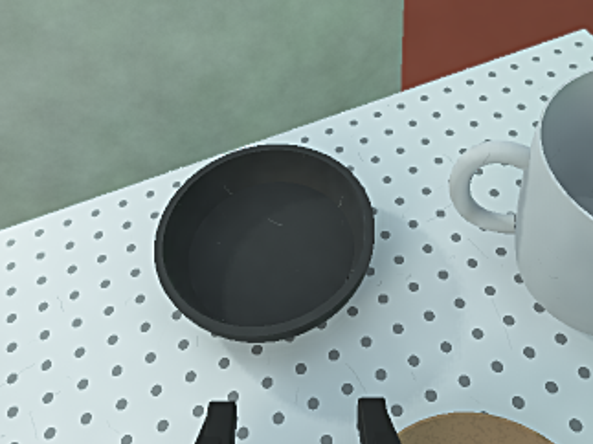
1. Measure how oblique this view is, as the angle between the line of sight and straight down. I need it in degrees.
33 deg
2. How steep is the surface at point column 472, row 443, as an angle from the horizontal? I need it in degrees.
42 deg
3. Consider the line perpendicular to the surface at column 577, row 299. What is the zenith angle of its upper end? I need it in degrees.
83 deg
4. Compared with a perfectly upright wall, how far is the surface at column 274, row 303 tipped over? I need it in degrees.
90 deg
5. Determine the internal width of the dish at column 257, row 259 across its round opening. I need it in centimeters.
10 centimetres
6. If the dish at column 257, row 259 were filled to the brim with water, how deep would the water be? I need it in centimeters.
2 centimetres
